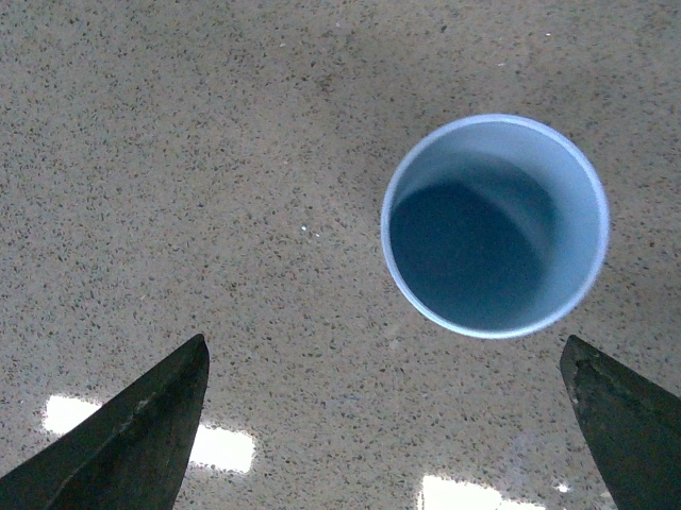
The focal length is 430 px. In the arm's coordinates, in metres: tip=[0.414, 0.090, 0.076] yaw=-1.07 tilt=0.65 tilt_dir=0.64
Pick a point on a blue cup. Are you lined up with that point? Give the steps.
Blue cup: at (495, 223)
Going straight down, the gripper lands at: (376, 329)
Offset right in the picture ≈ 0.066 m
Offset up in the picture ≈ 0.061 m
Picture right, in the arm's axes = (cos(yaw), sin(yaw)) = (cos(-1.07), sin(-1.07)) = (0.480, -0.877)
Picture up, in the arm's axes = (-sin(yaw), cos(yaw)) = (0.877, 0.480)
Move = offset right * picture right + offset up * picture up = 0.066 * (0.480, -0.877) + 0.061 * (0.877, 0.480) = (0.085, -0.029) m
Goal = tip + move = (0.414, 0.090) + (0.085, -0.029) = (0.499, 0.061) m
Length of the move = sqrt(0.085^2 + (-0.029)^2) = 0.090 m
Lined up (within 0.02 m)? 0.090 >= 0.02, so no
